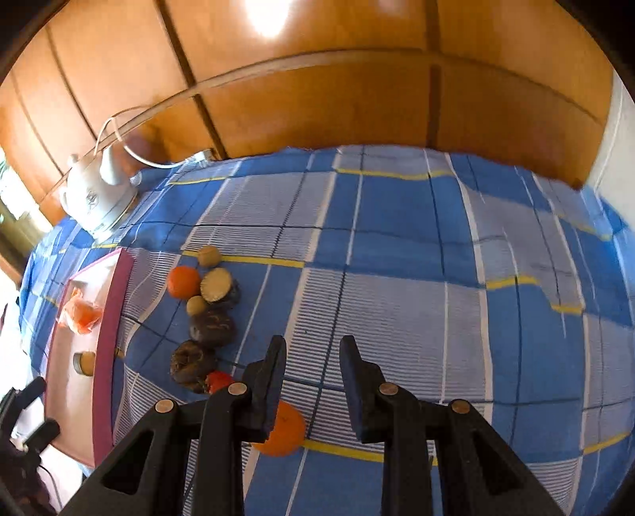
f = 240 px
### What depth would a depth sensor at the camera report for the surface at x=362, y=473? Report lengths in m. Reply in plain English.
It's roughly 0.128 metres from the lens.

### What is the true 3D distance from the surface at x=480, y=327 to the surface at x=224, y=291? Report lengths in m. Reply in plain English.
Just about 0.228 metres.

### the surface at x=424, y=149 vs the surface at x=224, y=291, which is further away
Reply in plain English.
The farther one is the surface at x=424, y=149.

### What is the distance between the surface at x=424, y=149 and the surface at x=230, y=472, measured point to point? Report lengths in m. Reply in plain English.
My estimate is 0.406 metres.

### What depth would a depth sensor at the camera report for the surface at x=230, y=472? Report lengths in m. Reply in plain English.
Looks like 0.044 metres.

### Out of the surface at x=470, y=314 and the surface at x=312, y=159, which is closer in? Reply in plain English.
The nearer one is the surface at x=470, y=314.

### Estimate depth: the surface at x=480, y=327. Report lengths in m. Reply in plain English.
Approximately 0.169 metres.

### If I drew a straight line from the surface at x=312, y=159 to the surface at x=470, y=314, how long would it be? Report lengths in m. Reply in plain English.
That's roughly 0.292 metres.

